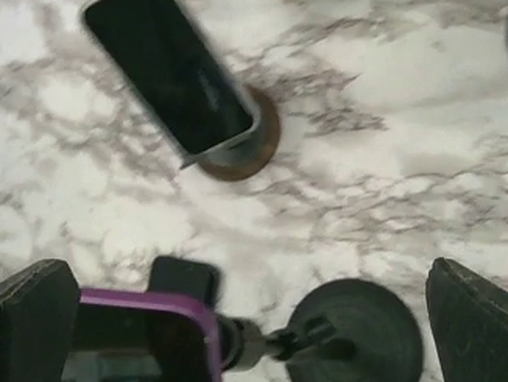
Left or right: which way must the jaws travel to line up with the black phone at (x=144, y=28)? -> left
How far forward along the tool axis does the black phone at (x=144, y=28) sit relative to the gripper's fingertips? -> approx. 29.8 centimeters
